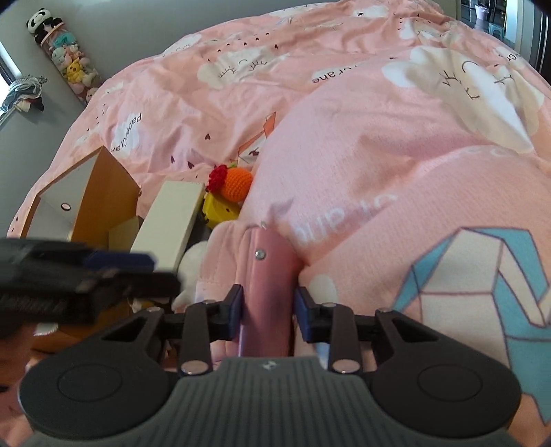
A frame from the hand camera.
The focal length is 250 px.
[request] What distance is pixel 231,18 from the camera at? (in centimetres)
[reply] The depth is 138.3 cm.
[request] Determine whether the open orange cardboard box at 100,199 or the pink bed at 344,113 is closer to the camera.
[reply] Going with the pink bed.
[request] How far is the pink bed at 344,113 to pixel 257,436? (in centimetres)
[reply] My estimate is 21.5 cm.
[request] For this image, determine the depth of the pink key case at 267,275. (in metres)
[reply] Somewhere near 0.128 m.
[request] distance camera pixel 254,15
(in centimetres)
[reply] Its depth is about 137.4 cm.
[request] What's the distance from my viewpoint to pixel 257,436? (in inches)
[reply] It's roughly 1.4 in from the lens.
